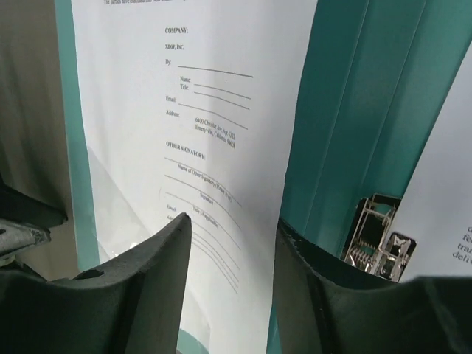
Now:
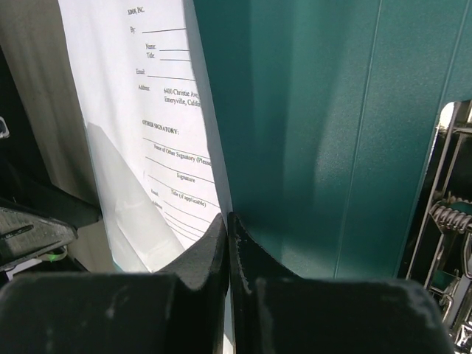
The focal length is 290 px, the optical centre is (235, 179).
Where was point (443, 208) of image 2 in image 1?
[356, 249]
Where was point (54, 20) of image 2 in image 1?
[43, 42]
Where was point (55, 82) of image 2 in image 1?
[32, 94]
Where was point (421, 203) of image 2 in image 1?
[345, 245]
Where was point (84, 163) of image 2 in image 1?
[57, 174]
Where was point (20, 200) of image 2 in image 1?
out of view
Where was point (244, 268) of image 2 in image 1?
on the gripper
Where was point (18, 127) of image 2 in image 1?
out of view
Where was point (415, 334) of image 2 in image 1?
on the gripper
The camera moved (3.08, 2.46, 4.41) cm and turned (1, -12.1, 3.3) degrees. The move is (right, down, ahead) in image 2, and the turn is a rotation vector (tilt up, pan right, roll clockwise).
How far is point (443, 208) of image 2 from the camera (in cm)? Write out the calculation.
In image 1: (356, 249)
Lens distortion: small
Corrected for the turn = (356, 249) rotated by (-1, 12.1, -3.3) degrees = (442, 254)
Shift in y = 254 - 208 = 46 px
Pixels from centre = 254 - 179 = 75 px
Depth = (focal length * move down - pixels from centre * move ahead) / shift = (290 * 2.46 - 75 * 4.41) / 46 = (713.4 - 330.75) / 46 = 382.65 / 46 = 8.3 cm
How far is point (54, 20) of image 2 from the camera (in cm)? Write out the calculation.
In image 1: (43, 42)
Lens distortion: small
Corrected for the turn = (43, 42) rotated by (-1, 12.1, -3.3) degrees = (116, 71)
Shift in x = 116 - 54 = 62 px
Pixels from centre = 116 - 235 = -119 px
Depth = (focal length * move right - pixels from centre * move ahead) / shift = (290 * 3.08 - (-119) * 4.41) / 62 = (893.2 - (-524.79)) / 62 = 1417.99 / 62 = 22.9 cm
